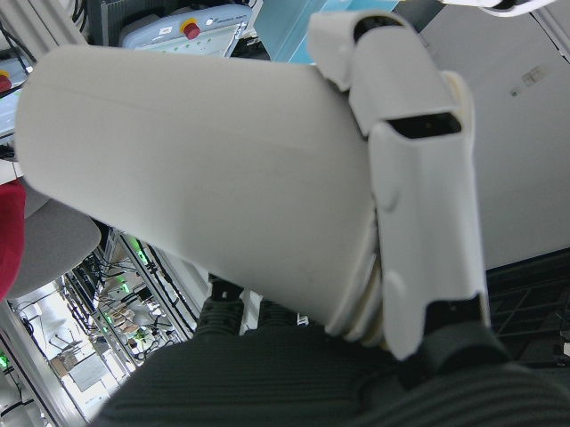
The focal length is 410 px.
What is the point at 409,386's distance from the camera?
8.8 cm

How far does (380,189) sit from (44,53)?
462 millimetres

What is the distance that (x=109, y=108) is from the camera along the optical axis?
136mm

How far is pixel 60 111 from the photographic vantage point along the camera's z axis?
14.5cm

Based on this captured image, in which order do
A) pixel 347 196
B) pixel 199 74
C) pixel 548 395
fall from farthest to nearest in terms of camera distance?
1. pixel 199 74
2. pixel 347 196
3. pixel 548 395

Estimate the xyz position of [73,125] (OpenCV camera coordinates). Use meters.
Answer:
(-0.074, -0.031, 0.143)

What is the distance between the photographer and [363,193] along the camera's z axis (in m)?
0.109

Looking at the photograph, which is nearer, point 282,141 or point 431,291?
point 431,291

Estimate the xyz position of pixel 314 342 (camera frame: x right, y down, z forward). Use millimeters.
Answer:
(8, 37, 120)

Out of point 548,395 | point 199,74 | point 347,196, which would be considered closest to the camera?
point 548,395

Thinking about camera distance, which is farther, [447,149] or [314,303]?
[314,303]

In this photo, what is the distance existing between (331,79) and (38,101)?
109 millimetres

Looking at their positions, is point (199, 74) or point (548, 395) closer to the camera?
point (548, 395)

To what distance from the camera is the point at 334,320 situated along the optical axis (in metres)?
0.117

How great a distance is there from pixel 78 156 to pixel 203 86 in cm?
5.3

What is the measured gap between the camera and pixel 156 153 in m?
0.128

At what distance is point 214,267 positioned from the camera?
139 mm

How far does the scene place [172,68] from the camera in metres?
0.135

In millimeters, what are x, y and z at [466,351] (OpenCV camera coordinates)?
(35, 27, 81)

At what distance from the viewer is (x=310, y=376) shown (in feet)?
0.325

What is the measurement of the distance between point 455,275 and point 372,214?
28mm

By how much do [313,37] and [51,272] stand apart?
1620 millimetres

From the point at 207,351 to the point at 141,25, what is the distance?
28.10 inches
